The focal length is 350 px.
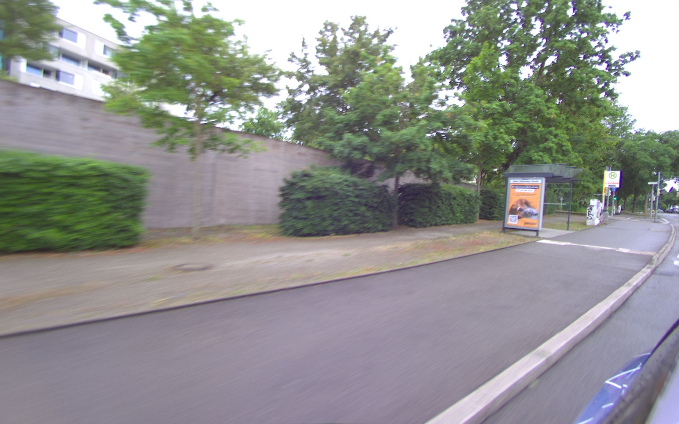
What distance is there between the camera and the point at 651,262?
9.00 m

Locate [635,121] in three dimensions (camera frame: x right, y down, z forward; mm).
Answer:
(53617, -14885, 62638)

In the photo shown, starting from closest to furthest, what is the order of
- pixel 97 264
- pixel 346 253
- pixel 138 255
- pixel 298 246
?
pixel 97 264 < pixel 138 255 < pixel 346 253 < pixel 298 246

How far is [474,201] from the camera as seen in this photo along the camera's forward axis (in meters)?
17.7

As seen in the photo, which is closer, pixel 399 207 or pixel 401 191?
pixel 399 207

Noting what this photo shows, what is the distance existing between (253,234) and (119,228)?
388cm

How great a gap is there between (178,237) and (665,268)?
12593 millimetres

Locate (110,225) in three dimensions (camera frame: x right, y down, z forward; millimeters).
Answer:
(-4667, 343, 7292)

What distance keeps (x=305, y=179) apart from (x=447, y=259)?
15.4 feet

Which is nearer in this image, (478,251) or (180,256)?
(180,256)

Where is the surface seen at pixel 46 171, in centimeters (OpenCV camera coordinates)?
(-535, -64, 651)

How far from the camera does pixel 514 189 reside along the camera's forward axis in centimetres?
1455

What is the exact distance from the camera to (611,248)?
1076cm

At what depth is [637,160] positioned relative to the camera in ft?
182

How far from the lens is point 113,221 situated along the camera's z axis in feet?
23.9

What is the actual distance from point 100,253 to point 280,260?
355cm

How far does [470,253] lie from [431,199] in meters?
6.07

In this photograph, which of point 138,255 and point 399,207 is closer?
point 138,255

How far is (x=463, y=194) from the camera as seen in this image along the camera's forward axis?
16736 mm

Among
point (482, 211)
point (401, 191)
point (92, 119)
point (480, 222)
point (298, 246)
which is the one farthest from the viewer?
point (482, 211)

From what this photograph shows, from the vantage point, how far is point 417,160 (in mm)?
11680

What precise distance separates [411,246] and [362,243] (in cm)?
134

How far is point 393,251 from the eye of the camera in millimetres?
8939
